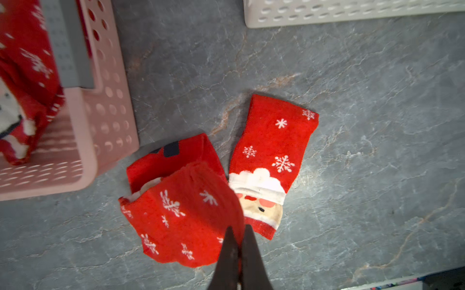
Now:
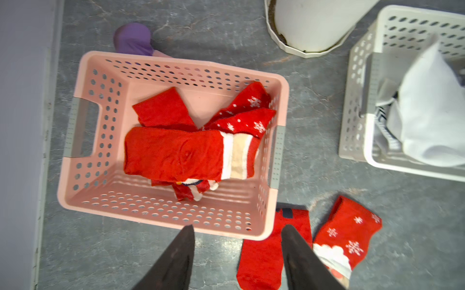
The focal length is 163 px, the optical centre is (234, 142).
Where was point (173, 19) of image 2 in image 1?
out of view
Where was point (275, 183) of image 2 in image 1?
[71, 76]
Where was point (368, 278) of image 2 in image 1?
[316, 194]
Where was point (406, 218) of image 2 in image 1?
[361, 101]
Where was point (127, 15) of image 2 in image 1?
out of view
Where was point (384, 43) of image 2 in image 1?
out of view
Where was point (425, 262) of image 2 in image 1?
[388, 155]
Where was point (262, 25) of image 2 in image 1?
out of view
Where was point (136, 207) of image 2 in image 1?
out of view
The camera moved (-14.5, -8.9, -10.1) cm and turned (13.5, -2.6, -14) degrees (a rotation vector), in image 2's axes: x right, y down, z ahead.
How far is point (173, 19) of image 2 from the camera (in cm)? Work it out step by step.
Match in image 1: out of view, so can't triangulate
Depth ≈ 32.1 cm
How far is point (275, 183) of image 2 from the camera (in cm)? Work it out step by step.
Match in image 1: (71, 76)
Lens distortion: small
Corrected for the turn = (71, 76) rotated by (-13.5, 2.6, 14) degrees = (111, 88)
Shift in x = 111 - 275 = -164 px
Pixels from centre = 111 - 234 = -123 px
Depth = (focal length · move right - pixels from centre · move ahead) / shift = (163 · (-14.5) - (-123) · (-10.1)) / (-164) = (-2363.5 - 1242.3) / (-164) = -3605.8 / (-164) = 22.0 cm
